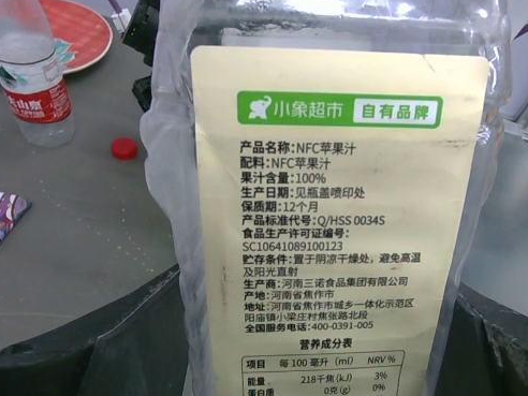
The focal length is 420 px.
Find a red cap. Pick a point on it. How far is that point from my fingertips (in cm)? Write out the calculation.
Where the fingertips would meet: pixel (306, 271), depth ≈ 14.9 cm
Red cap: pixel (125, 149), depth ≈ 54.7 cm
Ahead = object depth - fingertip depth = 54.7 - 14.9 = 39.8 cm
Right of the fingertips ≈ -23.5 cm
Down from the fingertips ≈ -10.8 cm
Straight-line distance = √(ahead² + right² + down²) = √(39.8² + (-23.5)² + (-10.8)²) = 47.5 cm
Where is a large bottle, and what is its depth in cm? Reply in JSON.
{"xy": [11, 17], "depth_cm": 41.3}
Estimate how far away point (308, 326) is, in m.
0.089
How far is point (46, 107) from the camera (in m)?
0.486
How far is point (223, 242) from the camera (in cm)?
8.1
